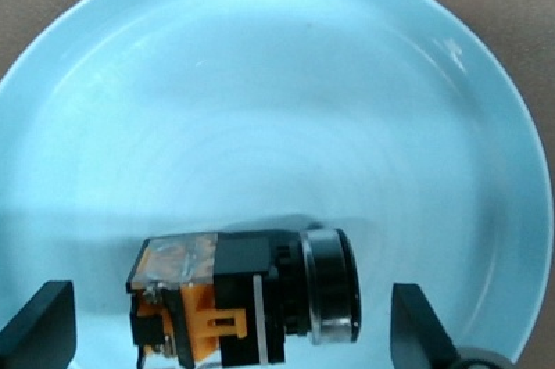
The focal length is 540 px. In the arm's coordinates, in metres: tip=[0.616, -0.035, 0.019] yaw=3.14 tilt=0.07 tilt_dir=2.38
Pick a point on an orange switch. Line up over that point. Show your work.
Orange switch: at (242, 297)
Going straight down, the gripper lands at: (232, 313)
Offset right in the picture ~ 0.003 m
Offset up in the picture ~ 0.010 m
Picture right, in the arm's axes = (cos(yaw), sin(yaw)) = (cos(3.14), sin(3.14)) = (-1.000, 0.002)
Picture up, in the arm's axes = (-sin(yaw), cos(yaw)) = (-0.002, -1.000)
Move = offset right * picture right + offset up * picture up = 0.003 * (-1.000, 0.002) + 0.010 * (-0.002, -1.000) = (-0.003, -0.010) m
New position = tip + move = (0.616, -0.035) + (-0.003, -0.010) = (0.613, -0.045) m
Length of the move = sqrt((-0.003)**2 + (-0.010)**2) = 0.010 m
Lined up to begin with (within 0.02 m)? 0.010 < 0.02, so yes
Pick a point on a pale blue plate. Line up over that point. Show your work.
Pale blue plate: at (235, 49)
Going straight down, the gripper lands at: (232, 313)
Offset right in the picture ~ 0.003 m
Offset up in the picture ~ 0.079 m
Picture right, in the arm's axes = (cos(yaw), sin(yaw)) = (cos(3.14), sin(3.14)) = (-1.000, 0.002)
Picture up, in the arm's axes = (-sin(yaw), cos(yaw)) = (-0.002, -1.000)
Move = offset right * picture right + offset up * picture up = 0.003 * (-1.000, 0.002) + 0.079 * (-0.002, -1.000) = (-0.003, -0.079) m
New position = tip + move = (0.616, -0.035) + (-0.003, -0.079) = (0.613, -0.114) m
Length of the move = sqrt((-0.003)**2 + (-0.079)**2) = 0.079 m
Lined up to begin with (within 0.02 m)? 0.079 >= 0.02, so no
